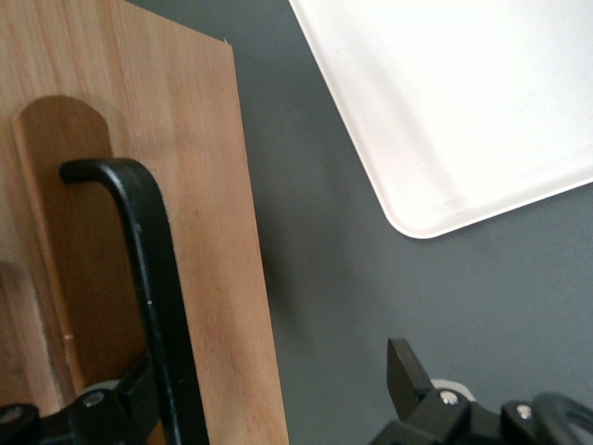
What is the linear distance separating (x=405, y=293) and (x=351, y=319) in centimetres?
6.9

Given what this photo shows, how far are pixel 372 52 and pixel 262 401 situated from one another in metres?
0.300

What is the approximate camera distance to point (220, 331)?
0.181m

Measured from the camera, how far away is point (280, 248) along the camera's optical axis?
1.373ft

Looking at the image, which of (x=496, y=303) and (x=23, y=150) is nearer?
(x=23, y=150)

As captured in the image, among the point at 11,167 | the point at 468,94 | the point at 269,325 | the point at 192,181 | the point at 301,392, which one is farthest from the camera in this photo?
the point at 301,392

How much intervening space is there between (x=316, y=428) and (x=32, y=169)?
1.455ft

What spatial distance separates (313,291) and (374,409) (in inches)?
5.87

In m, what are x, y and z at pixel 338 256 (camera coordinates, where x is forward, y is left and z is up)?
(0.385, -0.041, -0.036)

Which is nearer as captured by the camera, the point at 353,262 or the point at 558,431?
the point at 558,431

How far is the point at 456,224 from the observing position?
1.054ft

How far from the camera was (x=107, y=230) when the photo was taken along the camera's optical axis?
0.132m

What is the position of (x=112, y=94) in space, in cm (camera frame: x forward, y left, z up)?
(14.0, 7.4, 5.1)

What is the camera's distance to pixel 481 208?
0.310m

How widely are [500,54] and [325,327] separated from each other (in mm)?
314

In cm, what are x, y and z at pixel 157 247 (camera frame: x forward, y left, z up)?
(10.8, 4.4, -0.7)

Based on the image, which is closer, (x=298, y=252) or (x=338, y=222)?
(x=338, y=222)

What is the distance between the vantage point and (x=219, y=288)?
0.602 ft

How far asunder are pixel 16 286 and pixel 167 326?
50 mm

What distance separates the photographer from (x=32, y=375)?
0.378 feet

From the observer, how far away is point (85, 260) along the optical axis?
0.124 metres

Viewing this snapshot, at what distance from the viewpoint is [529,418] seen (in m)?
0.087

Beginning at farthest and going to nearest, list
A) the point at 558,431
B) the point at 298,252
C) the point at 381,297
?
the point at 298,252 → the point at 381,297 → the point at 558,431
